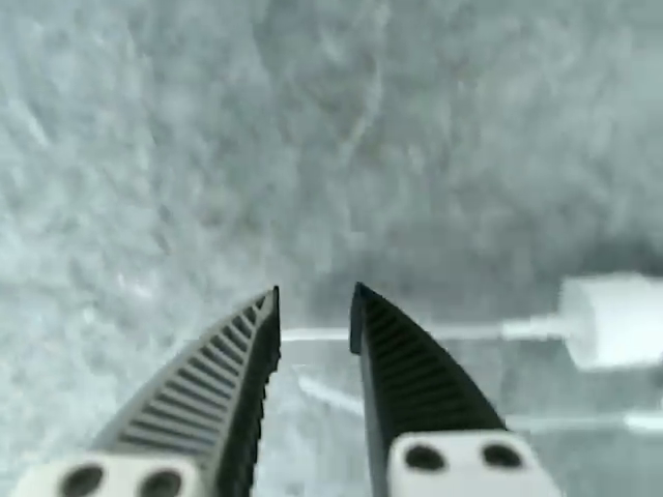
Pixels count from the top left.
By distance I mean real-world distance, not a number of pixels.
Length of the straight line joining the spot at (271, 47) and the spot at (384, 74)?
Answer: 27 millimeters
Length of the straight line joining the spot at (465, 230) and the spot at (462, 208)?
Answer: 6 millimeters
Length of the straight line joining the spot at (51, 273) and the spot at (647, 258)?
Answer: 157 millimeters
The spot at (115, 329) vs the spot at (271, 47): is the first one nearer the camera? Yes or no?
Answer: no
